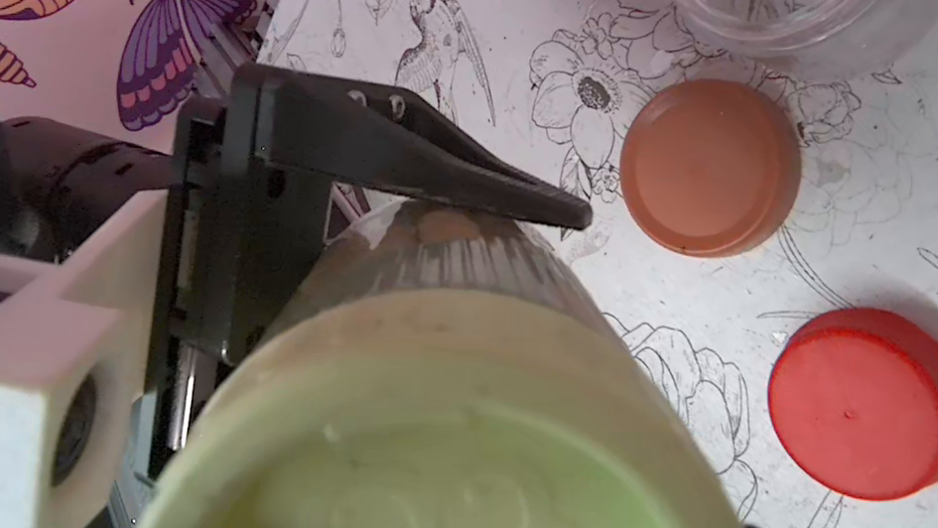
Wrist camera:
A gripper closing on the brown lid seen at (707, 166) needs an opening of about 83 mm.
From where the picture was taken, the red lid seen at (872, 406) is about 267 mm away.
